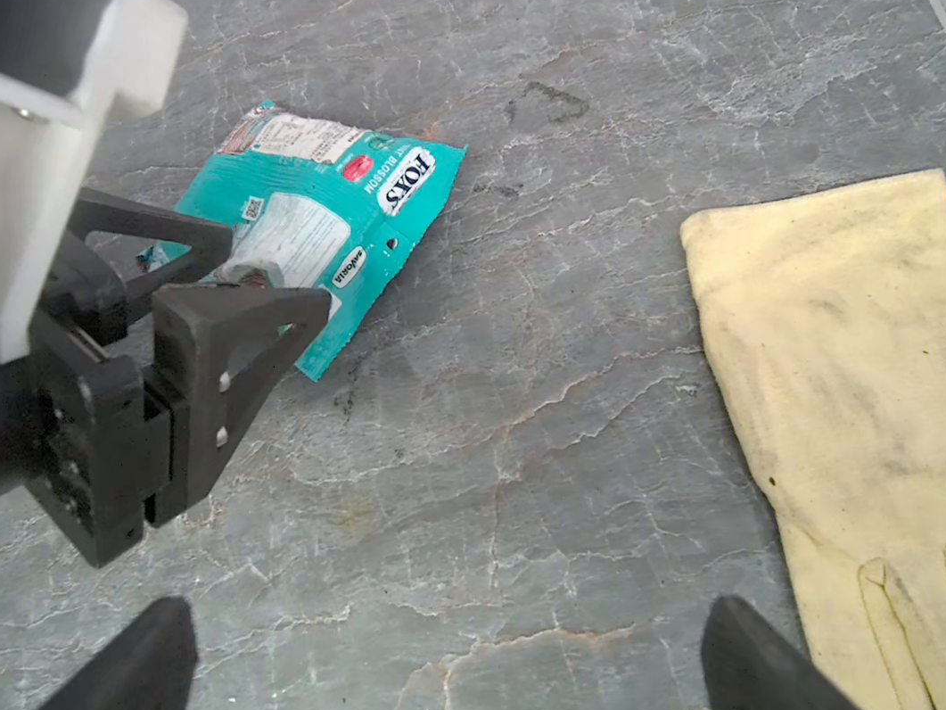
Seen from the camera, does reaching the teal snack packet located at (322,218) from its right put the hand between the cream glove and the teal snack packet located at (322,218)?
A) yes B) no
A
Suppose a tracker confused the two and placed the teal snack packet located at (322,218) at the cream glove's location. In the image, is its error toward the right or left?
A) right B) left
A
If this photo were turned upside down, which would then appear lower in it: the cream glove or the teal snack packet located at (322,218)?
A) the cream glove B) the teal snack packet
B
